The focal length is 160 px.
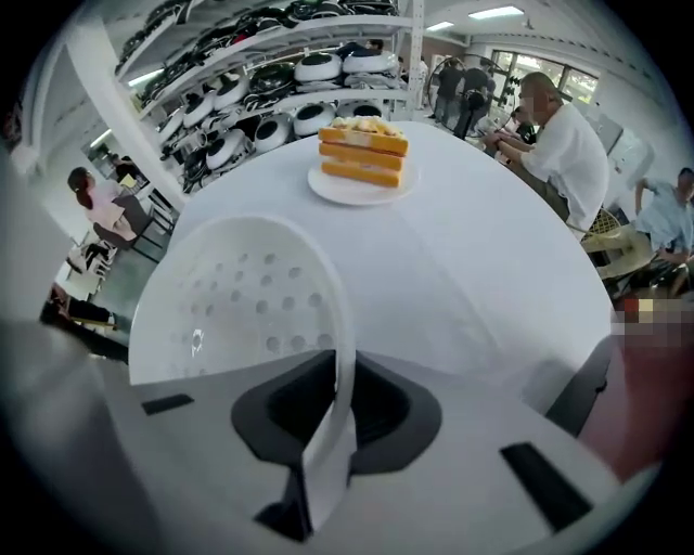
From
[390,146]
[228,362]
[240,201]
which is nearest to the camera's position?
[228,362]

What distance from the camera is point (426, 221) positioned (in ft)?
0.561

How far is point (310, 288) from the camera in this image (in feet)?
0.426

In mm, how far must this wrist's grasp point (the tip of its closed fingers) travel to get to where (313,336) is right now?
23

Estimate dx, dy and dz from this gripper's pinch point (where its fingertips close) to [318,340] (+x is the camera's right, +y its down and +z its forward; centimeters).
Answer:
(-1.4, -0.1, 1.3)

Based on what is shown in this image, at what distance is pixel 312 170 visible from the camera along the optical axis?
20.7 cm

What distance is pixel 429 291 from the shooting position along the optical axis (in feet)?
0.454

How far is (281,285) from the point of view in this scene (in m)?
0.132

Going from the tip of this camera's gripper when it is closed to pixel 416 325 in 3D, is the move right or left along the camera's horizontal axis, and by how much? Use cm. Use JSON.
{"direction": "right", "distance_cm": 6.7}

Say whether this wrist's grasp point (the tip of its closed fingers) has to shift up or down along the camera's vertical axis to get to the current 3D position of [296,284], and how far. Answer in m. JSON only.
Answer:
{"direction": "up", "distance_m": 0.043}

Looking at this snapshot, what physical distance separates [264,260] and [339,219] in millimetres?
91

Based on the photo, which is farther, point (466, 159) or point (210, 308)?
point (466, 159)

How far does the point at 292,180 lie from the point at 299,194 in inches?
1.63

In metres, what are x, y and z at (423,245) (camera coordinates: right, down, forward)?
(0.080, -0.028, 0.158)

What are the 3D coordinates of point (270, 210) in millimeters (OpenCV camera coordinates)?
(-96, -79, 192)

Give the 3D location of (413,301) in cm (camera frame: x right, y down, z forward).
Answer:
(5.9, 2.5, 13.5)

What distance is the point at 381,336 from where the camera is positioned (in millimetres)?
126

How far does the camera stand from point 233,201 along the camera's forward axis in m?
0.214

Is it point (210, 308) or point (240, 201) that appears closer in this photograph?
point (210, 308)

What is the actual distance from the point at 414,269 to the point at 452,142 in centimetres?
34.8

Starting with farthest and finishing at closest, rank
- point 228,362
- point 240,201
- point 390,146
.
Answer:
point 240,201 > point 390,146 > point 228,362

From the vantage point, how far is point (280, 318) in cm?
12.6

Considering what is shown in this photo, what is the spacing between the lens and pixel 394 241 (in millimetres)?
162

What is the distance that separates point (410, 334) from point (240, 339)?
14.4 cm

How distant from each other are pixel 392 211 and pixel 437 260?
2.95 inches

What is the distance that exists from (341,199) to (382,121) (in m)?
0.103

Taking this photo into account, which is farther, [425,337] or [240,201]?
[240,201]
